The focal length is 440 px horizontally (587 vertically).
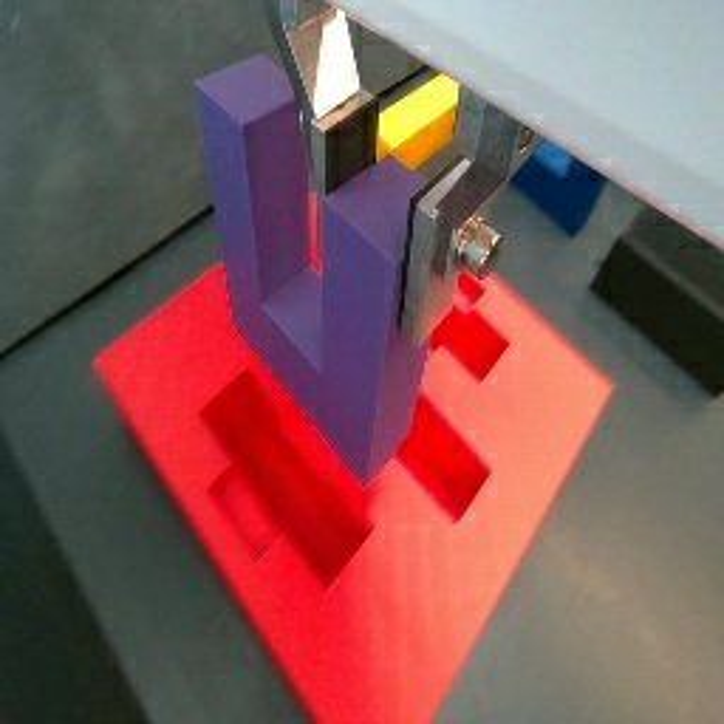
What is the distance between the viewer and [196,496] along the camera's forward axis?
0.23 metres

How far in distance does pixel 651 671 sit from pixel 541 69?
0.982ft

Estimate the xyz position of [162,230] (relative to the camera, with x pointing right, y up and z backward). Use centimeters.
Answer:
(-15.9, 8.4, -36.7)

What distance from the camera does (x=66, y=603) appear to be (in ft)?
0.76

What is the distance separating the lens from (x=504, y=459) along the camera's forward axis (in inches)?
10.03

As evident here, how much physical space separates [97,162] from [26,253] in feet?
0.23

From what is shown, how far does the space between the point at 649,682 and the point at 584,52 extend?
299mm

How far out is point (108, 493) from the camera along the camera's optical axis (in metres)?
0.28

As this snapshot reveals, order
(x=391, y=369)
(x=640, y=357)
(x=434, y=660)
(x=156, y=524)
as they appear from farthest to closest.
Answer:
(x=640, y=357) > (x=156, y=524) > (x=434, y=660) > (x=391, y=369)

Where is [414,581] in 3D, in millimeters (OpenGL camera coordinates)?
(30, -81, -220)

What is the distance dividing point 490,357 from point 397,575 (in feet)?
0.47

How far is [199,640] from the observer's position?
0.25 m

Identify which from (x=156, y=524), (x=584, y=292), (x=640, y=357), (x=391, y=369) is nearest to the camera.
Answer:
(x=391, y=369)

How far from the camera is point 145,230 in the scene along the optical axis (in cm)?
35.9

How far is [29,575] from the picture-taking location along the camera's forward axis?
0.734ft

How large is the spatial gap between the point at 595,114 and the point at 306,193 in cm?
13.8

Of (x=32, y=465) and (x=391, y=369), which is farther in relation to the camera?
(x=32, y=465)

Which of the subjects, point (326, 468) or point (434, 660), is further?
point (326, 468)

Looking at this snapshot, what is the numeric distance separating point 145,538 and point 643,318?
40.3 centimetres

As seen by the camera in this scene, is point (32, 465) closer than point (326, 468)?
No

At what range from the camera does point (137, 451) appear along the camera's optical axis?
0.29m

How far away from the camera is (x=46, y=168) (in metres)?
0.32

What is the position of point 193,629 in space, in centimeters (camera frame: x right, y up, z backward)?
(-9.0, -11.2, -24.8)
